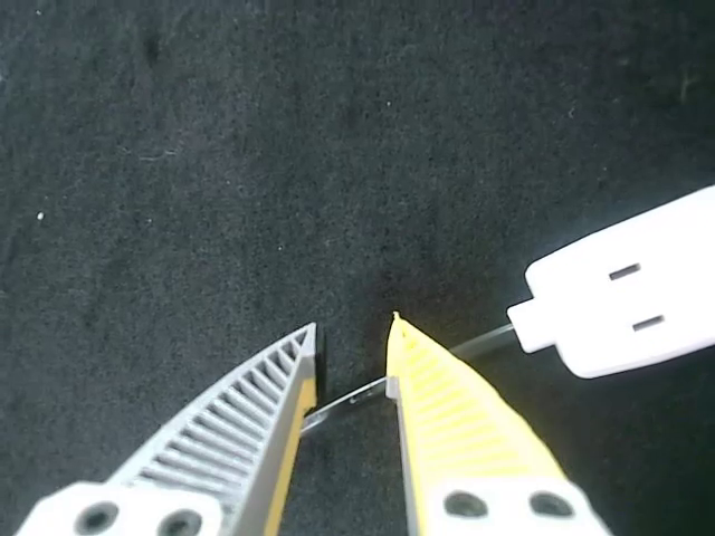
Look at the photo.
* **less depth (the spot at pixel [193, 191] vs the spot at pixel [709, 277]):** The spot at pixel [709, 277].
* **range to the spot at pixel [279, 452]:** 9.4 centimetres.
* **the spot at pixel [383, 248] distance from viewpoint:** 13.6 centimetres.
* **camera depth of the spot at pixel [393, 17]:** 13.2 centimetres.
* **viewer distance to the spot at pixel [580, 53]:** 12.3 centimetres.
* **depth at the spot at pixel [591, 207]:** 12.5 centimetres.
